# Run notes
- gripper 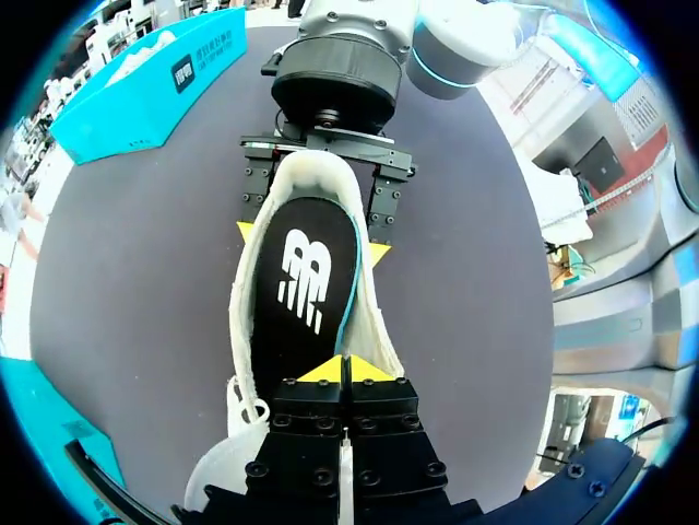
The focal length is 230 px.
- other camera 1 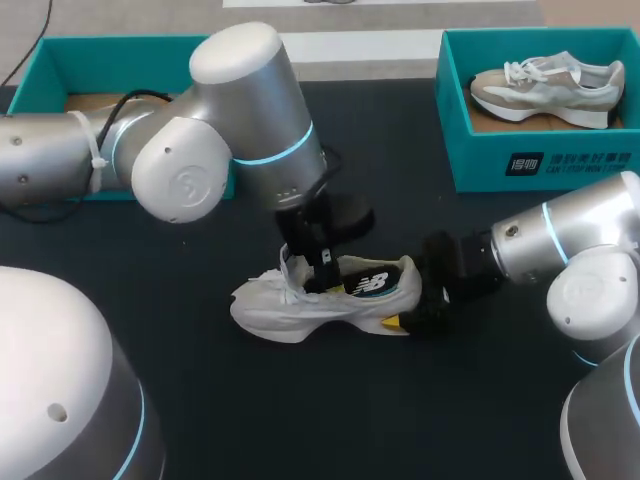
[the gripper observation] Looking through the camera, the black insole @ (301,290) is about 109 mm away.
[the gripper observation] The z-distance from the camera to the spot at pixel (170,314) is 174 mm.
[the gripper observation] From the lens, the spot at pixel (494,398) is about 212 mm away.
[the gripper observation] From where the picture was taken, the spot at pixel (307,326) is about 109 mm away.
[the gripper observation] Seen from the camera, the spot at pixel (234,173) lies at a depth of 228 mm.
